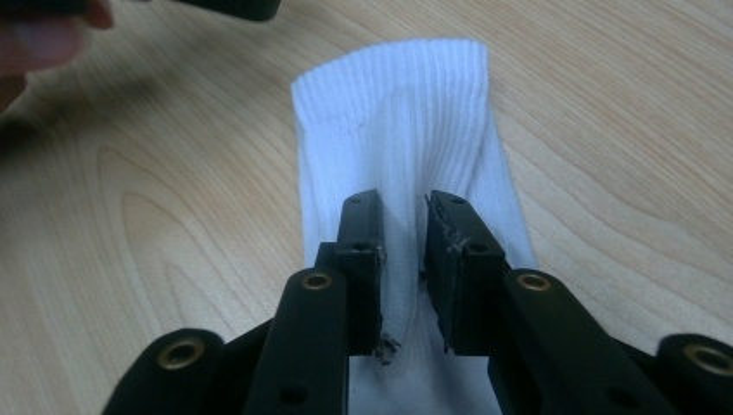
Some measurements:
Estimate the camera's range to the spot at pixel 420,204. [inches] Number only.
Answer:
4
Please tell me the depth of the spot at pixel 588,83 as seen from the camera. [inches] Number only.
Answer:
5
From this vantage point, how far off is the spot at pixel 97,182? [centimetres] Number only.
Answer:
15
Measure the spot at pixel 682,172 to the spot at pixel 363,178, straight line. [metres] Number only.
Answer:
0.10
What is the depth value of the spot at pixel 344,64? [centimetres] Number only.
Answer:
12
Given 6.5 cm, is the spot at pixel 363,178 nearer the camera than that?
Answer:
No
